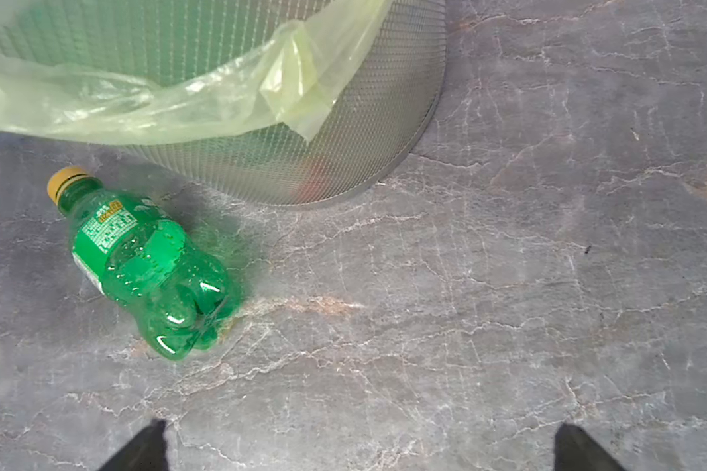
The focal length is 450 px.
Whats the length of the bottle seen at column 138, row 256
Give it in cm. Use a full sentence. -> The length of the bottle seen at column 138, row 256 is about 16.6 cm.
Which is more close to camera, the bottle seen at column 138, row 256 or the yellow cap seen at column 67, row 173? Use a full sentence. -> Of the bottle seen at column 138, row 256 and the yellow cap seen at column 67, row 173, the shallower in depth is the bottle.
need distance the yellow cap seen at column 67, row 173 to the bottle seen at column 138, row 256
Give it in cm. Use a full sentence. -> The bottle seen at column 138, row 256 lies at a distance from the yellow cap seen at column 67, row 173 of about 10.6 cm.
